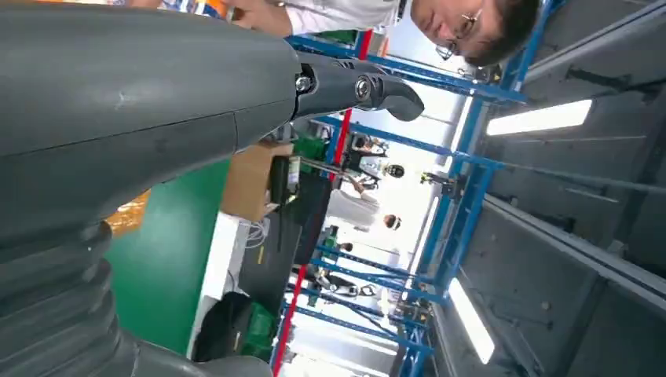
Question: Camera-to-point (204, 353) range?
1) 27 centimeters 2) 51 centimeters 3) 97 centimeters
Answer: 3)

